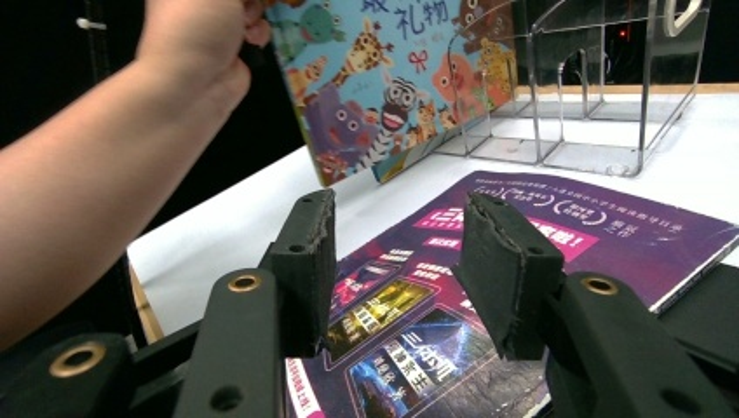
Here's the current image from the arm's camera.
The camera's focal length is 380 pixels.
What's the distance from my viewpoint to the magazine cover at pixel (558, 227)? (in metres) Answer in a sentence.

The magazine cover at pixel (558, 227) appears at a camera distance of 0.208 metres.

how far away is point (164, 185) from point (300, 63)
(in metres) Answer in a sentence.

distance from point (300, 63) to point (164, 185) is roughly 0.147 metres

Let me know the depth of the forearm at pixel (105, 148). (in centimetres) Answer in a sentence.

The distance from the camera to the forearm at pixel (105, 148) is 23.6 centimetres.

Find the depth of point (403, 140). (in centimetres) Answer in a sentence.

Point (403, 140) lies at roughly 39.2 centimetres from the camera.

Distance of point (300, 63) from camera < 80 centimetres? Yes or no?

Yes

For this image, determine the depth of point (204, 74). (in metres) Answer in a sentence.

The camera is separated from point (204, 74) by 0.265 metres.

